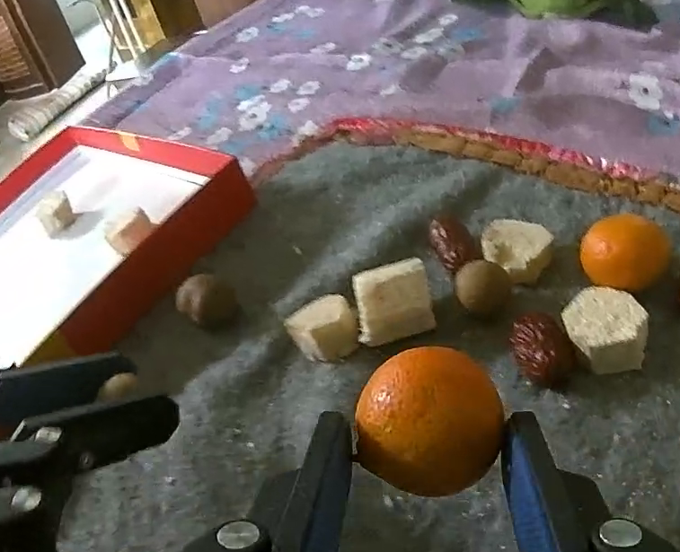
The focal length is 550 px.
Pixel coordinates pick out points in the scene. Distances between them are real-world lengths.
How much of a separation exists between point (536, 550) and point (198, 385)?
167 mm

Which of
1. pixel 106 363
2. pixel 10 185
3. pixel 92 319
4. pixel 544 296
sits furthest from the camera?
pixel 10 185

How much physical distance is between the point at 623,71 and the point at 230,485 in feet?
1.020

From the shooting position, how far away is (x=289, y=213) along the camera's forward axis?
283 millimetres

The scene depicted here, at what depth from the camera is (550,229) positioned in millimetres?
224

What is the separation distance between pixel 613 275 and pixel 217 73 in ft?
1.351

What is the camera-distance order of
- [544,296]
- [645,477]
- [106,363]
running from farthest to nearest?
[544,296] → [106,363] → [645,477]

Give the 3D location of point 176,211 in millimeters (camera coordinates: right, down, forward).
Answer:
(-80, -31, 259)

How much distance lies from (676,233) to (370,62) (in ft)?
0.905

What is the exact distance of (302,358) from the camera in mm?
217

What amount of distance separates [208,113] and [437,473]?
1.234 feet

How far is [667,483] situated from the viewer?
14.1cm

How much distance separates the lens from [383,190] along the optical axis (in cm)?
27.5

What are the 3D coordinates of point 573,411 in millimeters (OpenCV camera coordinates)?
(77, 46, 169)

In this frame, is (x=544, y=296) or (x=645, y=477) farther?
(x=544, y=296)

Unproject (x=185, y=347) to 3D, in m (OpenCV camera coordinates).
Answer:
(-0.069, 0.031, 0.238)

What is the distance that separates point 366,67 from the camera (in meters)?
0.397

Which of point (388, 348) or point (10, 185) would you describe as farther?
point (10, 185)

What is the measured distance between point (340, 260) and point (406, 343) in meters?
0.054

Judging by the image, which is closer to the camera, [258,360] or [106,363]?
[106,363]

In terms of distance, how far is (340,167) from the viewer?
0.957 ft

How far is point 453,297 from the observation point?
217 millimetres

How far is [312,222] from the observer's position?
0.274 m
